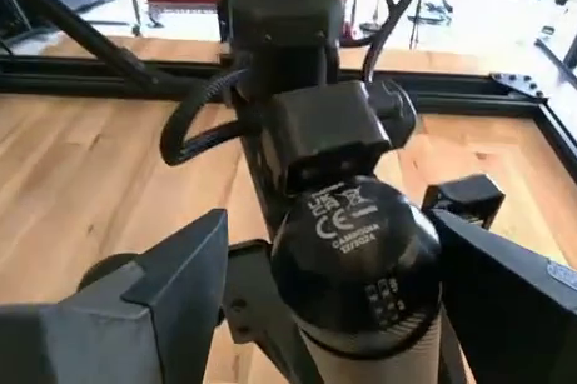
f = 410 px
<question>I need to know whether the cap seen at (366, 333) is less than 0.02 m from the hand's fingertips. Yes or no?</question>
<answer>No</answer>
